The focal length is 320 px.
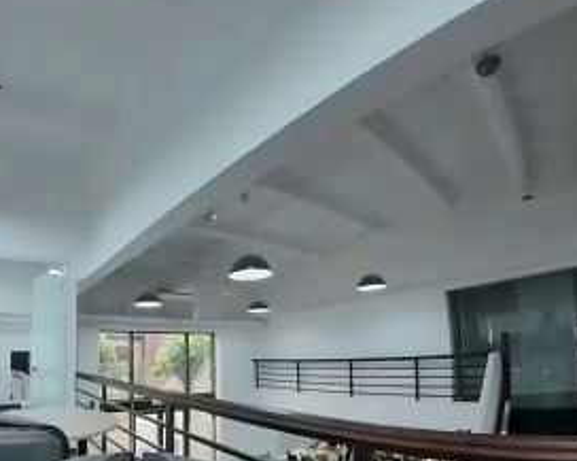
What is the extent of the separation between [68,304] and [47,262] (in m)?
0.608

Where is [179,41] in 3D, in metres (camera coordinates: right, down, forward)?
(-0.710, -1.496, 2.321)

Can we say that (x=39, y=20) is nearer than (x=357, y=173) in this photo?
Yes

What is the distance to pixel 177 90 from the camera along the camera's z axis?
2.247 metres

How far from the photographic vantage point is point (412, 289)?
22.947 feet

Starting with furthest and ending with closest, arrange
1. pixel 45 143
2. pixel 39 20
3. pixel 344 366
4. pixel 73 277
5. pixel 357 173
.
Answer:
pixel 344 366, pixel 357 173, pixel 73 277, pixel 45 143, pixel 39 20

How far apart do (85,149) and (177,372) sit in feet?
19.465

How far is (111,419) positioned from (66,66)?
3.086 metres

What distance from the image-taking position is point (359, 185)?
559.2 centimetres

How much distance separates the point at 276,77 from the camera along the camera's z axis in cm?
155.8

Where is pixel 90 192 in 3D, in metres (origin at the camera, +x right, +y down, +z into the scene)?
(-2.426, -0.595, 3.576)

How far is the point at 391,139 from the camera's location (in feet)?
15.164

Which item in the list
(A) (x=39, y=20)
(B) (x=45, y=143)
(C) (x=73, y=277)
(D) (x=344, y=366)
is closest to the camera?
(A) (x=39, y=20)

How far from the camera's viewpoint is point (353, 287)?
297.84 inches

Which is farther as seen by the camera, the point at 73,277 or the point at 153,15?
the point at 73,277

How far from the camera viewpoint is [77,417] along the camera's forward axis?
1691 millimetres

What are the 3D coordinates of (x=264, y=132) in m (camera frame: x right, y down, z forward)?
(-0.096, -0.451, 1.543)

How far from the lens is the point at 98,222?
3216 mm

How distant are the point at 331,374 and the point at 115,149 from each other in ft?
22.220

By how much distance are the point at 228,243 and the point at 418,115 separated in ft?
13.593

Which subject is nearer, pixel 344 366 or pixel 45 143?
pixel 45 143

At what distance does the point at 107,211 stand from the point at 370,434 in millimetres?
3101

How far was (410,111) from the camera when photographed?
164.83 inches
